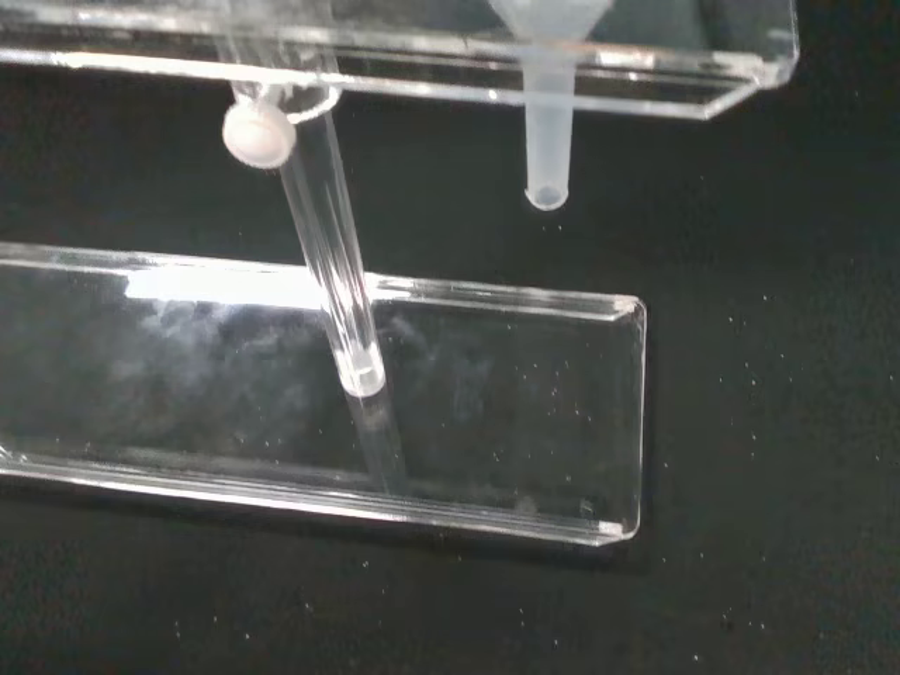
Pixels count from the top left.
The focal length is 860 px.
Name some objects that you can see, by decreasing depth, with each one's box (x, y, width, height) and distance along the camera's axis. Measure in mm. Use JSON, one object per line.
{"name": "clear acrylic rack", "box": [0, 0, 799, 546], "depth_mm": 311}
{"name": "clear test tube", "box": [280, 112, 105, 286], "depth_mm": 215}
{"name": "white plastic funnel", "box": [489, 0, 126, 211], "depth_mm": 142}

